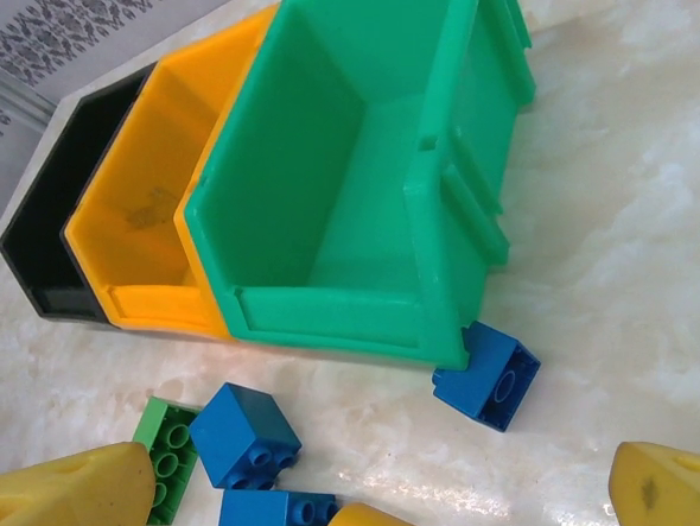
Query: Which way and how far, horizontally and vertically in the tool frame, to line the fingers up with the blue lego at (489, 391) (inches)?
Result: 1.5 in right / 1.1 in down
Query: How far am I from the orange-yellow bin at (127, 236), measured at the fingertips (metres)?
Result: 0.266 m
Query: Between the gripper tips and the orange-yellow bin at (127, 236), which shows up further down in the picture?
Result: the gripper tips
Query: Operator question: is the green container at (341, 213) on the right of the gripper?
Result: no
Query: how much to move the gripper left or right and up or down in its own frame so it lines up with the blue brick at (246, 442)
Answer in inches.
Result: 2.4 in left / 3.1 in down
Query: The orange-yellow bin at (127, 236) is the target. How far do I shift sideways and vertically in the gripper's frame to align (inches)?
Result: 6.3 in left / 1.0 in down
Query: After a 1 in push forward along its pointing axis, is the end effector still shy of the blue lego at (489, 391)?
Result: yes
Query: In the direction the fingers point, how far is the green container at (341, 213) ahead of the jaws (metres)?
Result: 0.195 m
